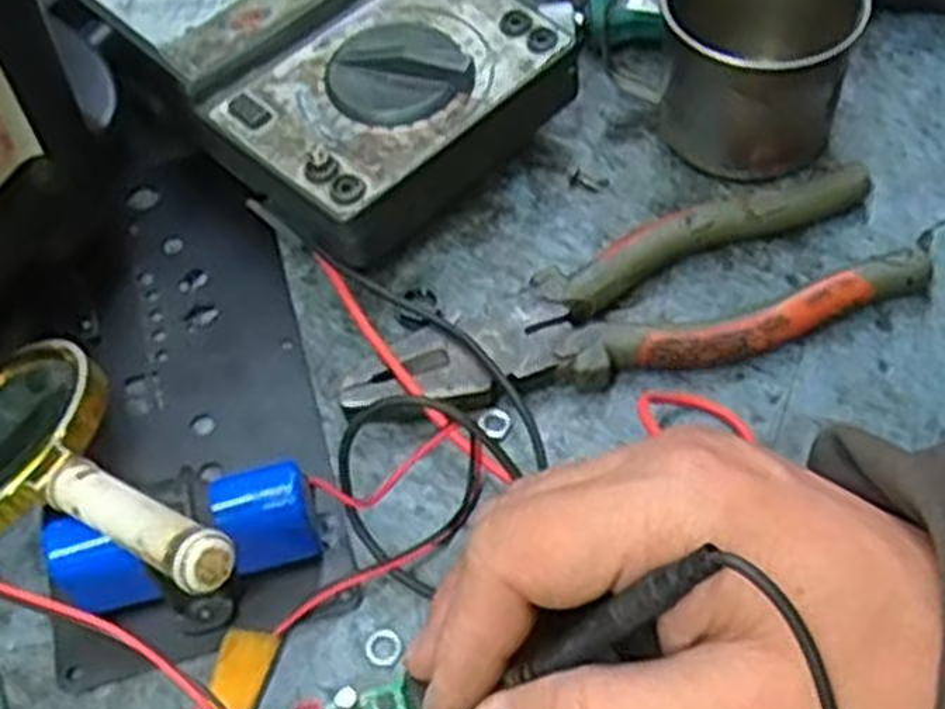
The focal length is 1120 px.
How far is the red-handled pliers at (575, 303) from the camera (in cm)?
37.1
